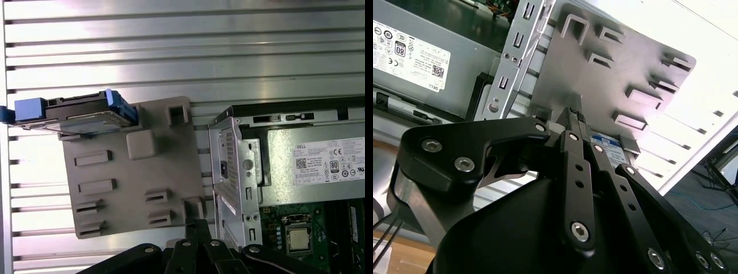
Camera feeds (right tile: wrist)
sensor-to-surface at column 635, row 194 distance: 11.0 centimetres.
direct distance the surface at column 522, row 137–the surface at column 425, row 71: 15.6 centimetres.
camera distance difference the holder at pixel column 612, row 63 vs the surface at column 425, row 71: 13.3 centimetres.
